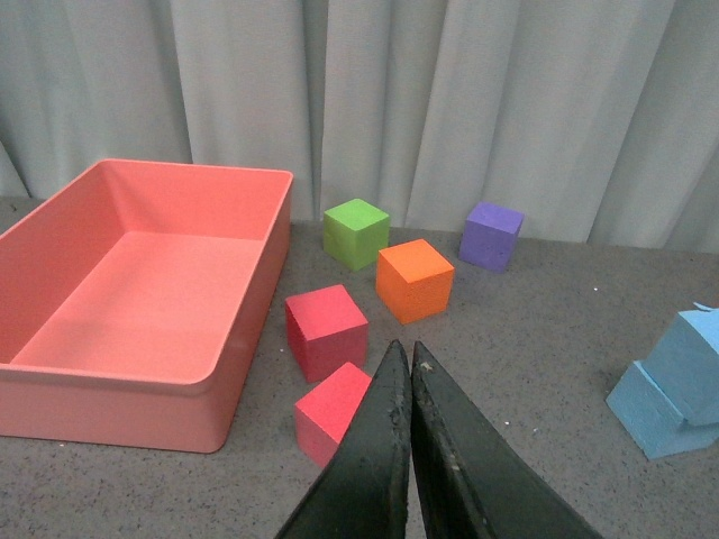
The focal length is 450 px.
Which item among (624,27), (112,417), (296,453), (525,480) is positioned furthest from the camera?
(624,27)

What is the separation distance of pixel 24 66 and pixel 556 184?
71.8 centimetres

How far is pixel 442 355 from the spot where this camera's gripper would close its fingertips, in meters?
0.368

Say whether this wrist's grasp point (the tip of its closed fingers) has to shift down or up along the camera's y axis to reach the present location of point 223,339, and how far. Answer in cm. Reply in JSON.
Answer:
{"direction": "down", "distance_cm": 2.7}

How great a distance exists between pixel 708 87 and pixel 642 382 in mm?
377

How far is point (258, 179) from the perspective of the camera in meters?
0.550

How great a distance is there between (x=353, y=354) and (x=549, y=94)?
0.393 m

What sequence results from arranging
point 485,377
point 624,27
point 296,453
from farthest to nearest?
point 624,27, point 485,377, point 296,453

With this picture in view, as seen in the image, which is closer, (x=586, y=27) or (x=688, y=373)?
(x=688, y=373)

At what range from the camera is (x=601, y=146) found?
0.563 metres

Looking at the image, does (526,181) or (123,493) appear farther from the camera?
(526,181)

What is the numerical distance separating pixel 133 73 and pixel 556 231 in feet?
1.982

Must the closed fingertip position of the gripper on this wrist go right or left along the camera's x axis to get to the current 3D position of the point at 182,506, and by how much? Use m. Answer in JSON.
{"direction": "left", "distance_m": 0.138}

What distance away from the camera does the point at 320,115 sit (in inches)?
23.19

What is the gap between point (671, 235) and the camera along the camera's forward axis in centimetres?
64.3

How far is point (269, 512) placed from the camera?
0.323m

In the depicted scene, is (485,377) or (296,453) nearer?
(296,453)

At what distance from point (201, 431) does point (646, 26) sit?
595 mm

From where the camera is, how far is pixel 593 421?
0.401 meters

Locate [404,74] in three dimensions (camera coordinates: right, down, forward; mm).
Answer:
(57, -248, 549)

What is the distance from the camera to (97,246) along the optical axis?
542mm

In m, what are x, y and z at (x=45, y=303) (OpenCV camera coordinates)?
(-0.324, 0.029, 0.460)

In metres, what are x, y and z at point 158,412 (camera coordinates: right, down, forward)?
(-0.141, 0.096, 0.315)

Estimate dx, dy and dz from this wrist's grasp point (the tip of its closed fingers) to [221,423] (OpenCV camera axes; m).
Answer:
(-0.116, 0.096, 0.242)

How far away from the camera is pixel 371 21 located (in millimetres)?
498

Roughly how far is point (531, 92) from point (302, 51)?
11.11 inches

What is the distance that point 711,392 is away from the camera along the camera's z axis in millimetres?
317
